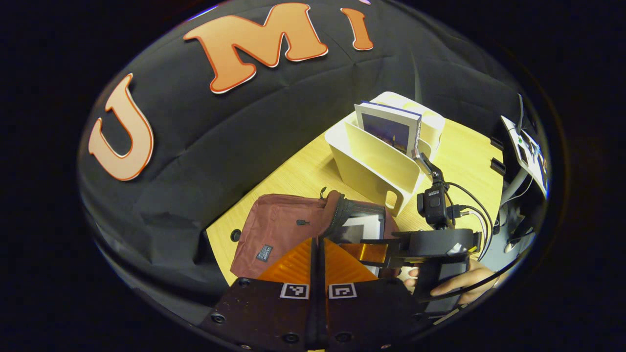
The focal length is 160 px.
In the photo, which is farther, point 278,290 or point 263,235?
point 263,235

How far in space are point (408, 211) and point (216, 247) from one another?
664 mm

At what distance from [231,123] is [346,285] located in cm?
42.9

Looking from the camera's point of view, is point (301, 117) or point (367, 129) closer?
point (367, 129)

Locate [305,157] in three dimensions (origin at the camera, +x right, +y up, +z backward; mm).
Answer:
(-28, 103, -622)

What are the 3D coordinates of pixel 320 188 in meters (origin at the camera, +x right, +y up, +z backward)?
(0.026, -0.033, -0.514)

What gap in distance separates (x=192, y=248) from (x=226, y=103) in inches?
23.06

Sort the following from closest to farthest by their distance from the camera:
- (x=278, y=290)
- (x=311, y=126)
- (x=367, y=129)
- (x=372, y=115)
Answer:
(x=278, y=290)
(x=372, y=115)
(x=367, y=129)
(x=311, y=126)

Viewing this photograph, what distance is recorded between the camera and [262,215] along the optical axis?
0.389m

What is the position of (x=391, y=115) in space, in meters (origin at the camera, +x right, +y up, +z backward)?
(0.167, 0.153, -0.272)

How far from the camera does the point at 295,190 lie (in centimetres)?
53.5

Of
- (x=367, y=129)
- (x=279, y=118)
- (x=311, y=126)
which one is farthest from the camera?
(x=311, y=126)

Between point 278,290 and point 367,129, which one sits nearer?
point 278,290

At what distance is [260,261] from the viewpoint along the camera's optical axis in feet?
1.029

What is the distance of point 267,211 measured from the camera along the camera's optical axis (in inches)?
15.41

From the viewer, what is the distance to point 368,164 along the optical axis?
46.0 centimetres

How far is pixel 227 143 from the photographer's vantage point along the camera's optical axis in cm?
37.8

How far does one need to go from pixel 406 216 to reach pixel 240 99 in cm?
54.9

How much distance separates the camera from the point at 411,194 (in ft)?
1.230

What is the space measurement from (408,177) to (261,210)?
1.291 ft

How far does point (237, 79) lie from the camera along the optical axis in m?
0.267

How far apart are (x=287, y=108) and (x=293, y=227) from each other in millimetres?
392

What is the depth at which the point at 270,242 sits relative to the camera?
0.350 meters
